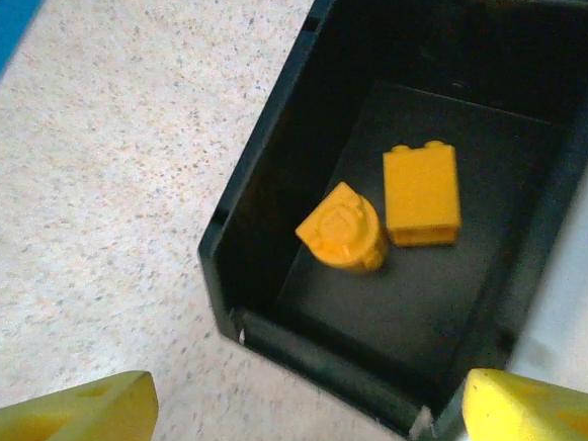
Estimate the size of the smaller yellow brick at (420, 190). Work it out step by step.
Real size: about 4.6 cm
Edge pixels: (418, 149), (424, 243)
Size in the image = sqrt((424 - 418)^2 + (243 - 149)^2) = 94 px
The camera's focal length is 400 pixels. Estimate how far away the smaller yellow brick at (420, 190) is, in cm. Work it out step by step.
Depth = focal length * real size / size in the image = 400 * 4.6 / 94 = 19.6 cm
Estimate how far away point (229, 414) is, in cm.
22.8
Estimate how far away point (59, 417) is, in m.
0.069
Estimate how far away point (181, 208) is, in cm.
26.6
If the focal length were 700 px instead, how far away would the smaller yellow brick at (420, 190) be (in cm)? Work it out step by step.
Depth = focal length * real size / size in the image = 700 * 4.6 / 94 = 34.3 cm
